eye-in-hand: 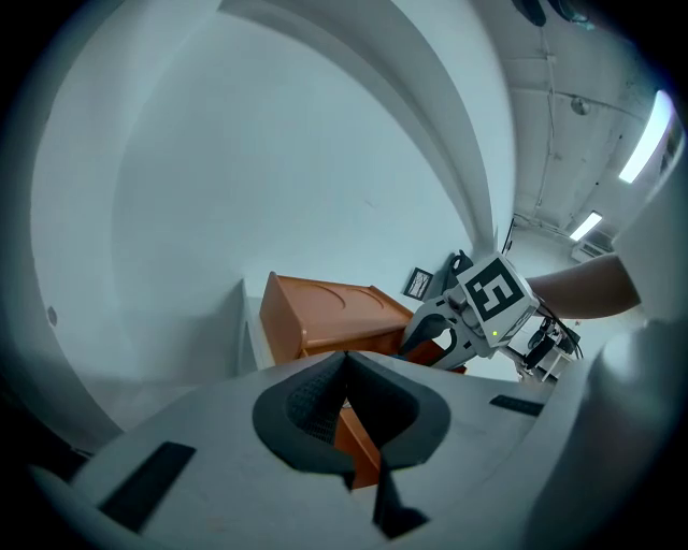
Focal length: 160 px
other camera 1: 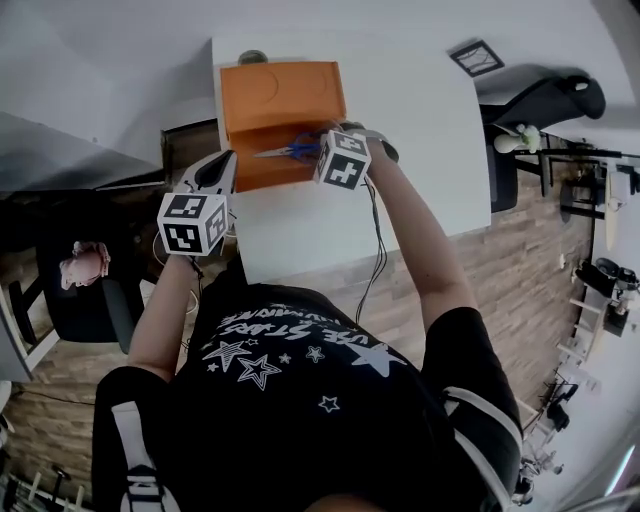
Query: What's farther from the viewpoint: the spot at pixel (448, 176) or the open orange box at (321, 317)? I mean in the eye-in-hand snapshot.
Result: spot at pixel (448, 176)
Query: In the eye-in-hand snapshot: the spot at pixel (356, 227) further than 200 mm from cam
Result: Yep.
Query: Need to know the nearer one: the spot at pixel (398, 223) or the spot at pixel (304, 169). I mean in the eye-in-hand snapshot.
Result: spot at pixel (304, 169)
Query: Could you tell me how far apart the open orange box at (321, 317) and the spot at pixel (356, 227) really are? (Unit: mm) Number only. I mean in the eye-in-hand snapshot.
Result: 371
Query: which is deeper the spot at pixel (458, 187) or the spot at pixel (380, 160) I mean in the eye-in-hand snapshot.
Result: spot at pixel (458, 187)
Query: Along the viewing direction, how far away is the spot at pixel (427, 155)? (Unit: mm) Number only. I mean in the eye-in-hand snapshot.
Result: 555
